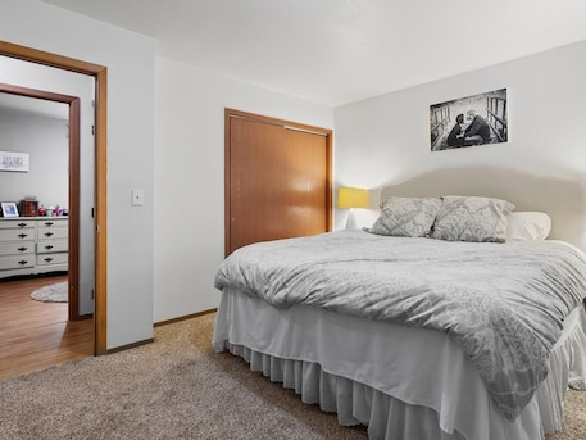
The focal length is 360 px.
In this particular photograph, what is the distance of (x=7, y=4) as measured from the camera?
88.3 inches

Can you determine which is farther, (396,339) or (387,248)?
(387,248)

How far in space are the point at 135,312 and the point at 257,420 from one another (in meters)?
1.44

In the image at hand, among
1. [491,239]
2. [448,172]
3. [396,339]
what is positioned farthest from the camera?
[448,172]

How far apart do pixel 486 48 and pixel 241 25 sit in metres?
1.98

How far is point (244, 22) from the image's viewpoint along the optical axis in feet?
8.30

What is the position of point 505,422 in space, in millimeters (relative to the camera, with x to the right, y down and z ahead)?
(705, 666, 1166)

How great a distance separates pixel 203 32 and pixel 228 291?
1929 millimetres

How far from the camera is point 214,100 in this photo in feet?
11.7

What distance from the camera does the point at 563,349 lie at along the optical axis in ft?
5.40

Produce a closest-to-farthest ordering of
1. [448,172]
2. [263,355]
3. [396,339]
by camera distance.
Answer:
[396,339], [263,355], [448,172]

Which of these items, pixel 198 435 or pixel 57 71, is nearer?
pixel 198 435

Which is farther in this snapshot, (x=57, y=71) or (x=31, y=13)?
(x=57, y=71)

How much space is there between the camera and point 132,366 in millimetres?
2445

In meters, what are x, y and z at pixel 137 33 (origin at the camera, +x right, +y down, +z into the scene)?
(-1.16, -1.41, 2.75)

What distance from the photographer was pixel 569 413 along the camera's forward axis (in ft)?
5.60

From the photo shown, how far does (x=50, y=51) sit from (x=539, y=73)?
369cm

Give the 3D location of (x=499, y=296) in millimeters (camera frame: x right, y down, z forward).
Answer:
(734, 271, 1235)

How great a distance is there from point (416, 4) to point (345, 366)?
2185 mm

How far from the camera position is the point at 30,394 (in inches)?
83.2

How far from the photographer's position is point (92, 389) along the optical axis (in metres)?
2.15

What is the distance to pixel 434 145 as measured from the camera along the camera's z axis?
362 centimetres

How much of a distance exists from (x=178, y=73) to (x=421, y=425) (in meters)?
3.26
